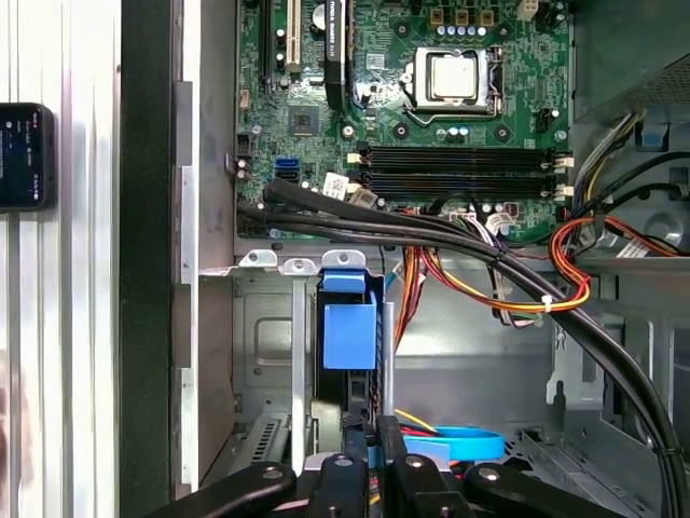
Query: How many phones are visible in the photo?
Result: There is one phone visible.
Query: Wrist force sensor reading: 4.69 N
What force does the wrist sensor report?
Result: The wrist sensor reports a force of 4.69 N.
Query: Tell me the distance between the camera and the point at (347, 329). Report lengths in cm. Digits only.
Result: 17.1
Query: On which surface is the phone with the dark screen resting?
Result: The phone is resting on the ridged, silvery surface to the left of the computer case.
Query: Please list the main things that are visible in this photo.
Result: Computer case, green motherboard, cables, phone, gripper
